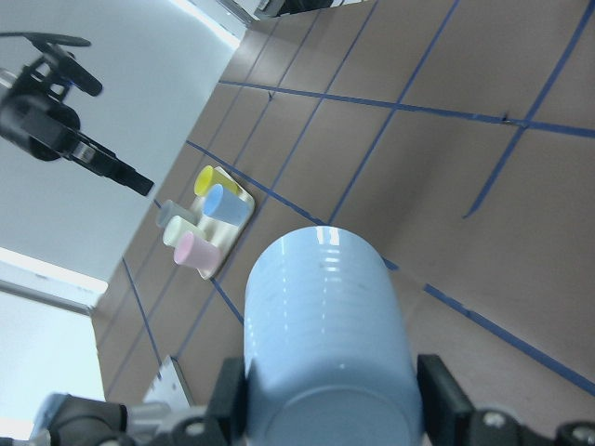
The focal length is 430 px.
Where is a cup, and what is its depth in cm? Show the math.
Position in the image: (195, 253)
Edges: (178, 245), (219, 262)
Size in the image = √((219 - 178)² + (262 - 245)²) = 44 px
Physical size ≈ 10.3 cm
Depth = focal length · physical size / size in the image = 430 · 10.3 / 44 = 100.7 cm
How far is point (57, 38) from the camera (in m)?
0.563
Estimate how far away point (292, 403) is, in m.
0.122
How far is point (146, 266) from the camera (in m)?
1.339
